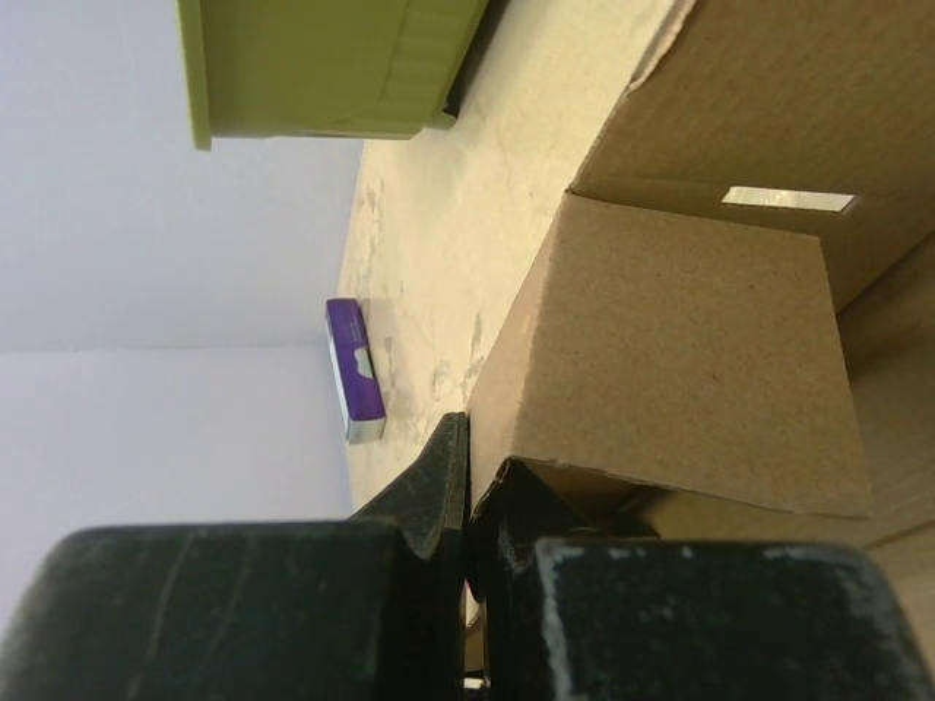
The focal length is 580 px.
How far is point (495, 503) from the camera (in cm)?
8.9
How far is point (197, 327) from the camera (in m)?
0.907
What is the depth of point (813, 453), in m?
0.084
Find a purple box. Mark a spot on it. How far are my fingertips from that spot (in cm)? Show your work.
Where the fingertips would meet: pixel (473, 428), depth ≈ 14.9 cm
Purple box: pixel (358, 390), depth ≈ 64.9 cm
Forward = object depth − fingertip depth = 64.9 − 14.9 = 50.0 cm
Right of the fingertips ≈ -13.5 cm
Down from the fingertips ≈ 1.7 cm
Distance = √(forward² + right² + down²) = √(50.0² + (-13.5)² + 1.7²) = 51.8 cm
